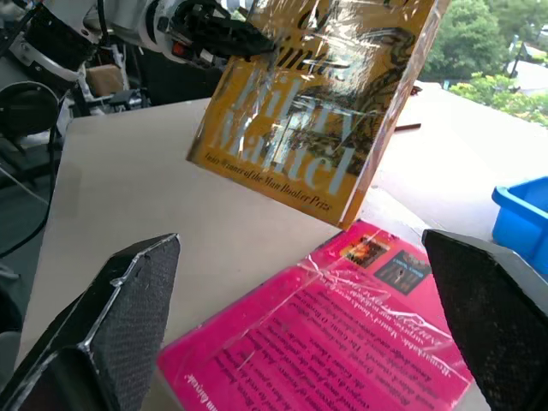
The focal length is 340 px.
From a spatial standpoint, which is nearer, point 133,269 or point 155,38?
point 133,269

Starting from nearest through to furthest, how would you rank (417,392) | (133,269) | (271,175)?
1. (133,269)
2. (417,392)
3. (271,175)

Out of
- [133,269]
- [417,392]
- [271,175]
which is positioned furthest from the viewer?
[271,175]

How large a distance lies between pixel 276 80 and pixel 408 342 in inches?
8.59

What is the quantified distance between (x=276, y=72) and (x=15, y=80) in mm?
259

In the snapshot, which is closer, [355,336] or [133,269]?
[133,269]

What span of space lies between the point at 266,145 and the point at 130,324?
0.21 meters

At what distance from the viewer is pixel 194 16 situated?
11.67 inches

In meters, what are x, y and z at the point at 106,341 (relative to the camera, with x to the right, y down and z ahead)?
(-0.029, 0.024, 0.060)

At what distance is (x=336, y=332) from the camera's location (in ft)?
0.77

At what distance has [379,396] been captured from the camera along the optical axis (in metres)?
0.19

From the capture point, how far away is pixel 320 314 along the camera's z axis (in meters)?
0.25

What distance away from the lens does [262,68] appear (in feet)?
0.94

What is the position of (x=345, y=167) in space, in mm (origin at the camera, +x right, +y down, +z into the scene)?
(53, -26, 236)

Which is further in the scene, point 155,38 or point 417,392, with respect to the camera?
point 155,38

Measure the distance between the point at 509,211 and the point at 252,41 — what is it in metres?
0.27

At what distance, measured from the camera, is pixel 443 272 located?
8.9 cm

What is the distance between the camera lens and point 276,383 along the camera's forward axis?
20.5 centimetres

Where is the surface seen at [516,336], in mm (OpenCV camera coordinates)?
(47, 25, 64)

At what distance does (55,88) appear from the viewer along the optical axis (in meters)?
0.34

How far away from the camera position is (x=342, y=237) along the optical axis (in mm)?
324
